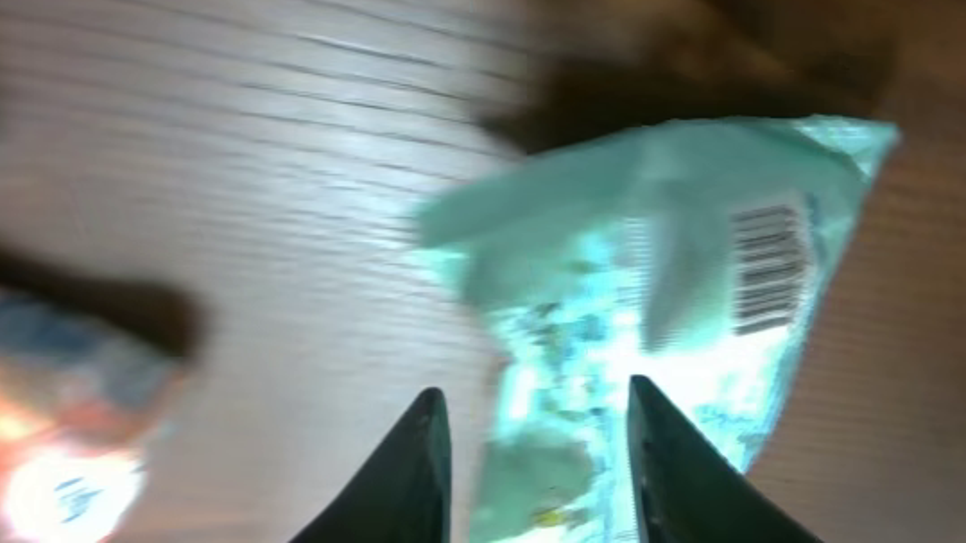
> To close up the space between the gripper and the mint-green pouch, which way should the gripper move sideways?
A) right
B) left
A
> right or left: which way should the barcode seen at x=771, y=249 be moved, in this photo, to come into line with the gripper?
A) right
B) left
B
